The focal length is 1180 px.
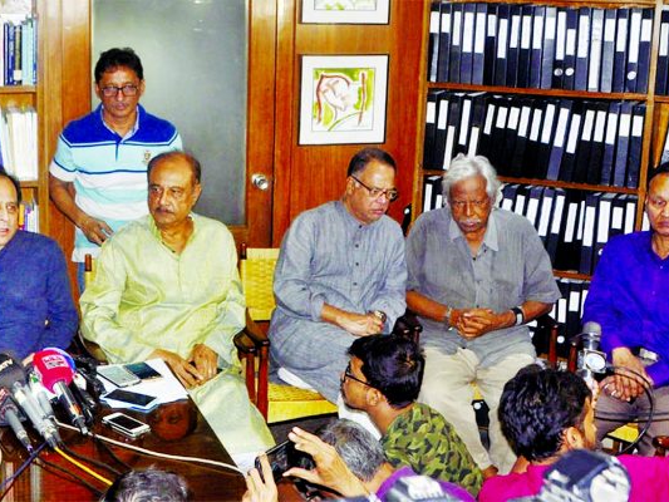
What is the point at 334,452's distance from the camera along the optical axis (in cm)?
250

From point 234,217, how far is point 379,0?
1101mm

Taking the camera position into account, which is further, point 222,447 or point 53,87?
point 53,87

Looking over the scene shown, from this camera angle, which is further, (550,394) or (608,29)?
(608,29)

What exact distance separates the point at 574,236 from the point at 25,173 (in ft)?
7.37

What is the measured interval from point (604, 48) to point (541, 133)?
417 mm

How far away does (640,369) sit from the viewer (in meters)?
3.97

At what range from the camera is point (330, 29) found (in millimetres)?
4930

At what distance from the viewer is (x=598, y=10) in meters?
4.73

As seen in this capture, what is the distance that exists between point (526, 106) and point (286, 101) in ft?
3.24

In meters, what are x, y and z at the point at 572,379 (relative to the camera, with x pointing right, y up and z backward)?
(0.53, -0.29, -2.68)

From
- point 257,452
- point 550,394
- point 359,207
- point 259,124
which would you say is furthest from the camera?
point 259,124

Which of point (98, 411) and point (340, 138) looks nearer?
point (98, 411)

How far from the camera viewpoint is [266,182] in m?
5.04

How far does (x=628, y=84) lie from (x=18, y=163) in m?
2.45

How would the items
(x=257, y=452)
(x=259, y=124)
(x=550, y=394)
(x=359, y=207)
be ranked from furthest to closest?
(x=259, y=124)
(x=359, y=207)
(x=257, y=452)
(x=550, y=394)

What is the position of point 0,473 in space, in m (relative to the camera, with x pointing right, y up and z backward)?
(-0.73, -0.49, -2.57)

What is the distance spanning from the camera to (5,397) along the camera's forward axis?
2.75 m

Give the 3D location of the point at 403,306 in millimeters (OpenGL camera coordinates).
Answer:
(242, -197, -4182)

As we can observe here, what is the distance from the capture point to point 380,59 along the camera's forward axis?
16.5 feet

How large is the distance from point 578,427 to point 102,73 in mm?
2497

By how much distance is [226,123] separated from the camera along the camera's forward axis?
4.95 metres

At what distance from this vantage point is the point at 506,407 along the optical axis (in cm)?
265
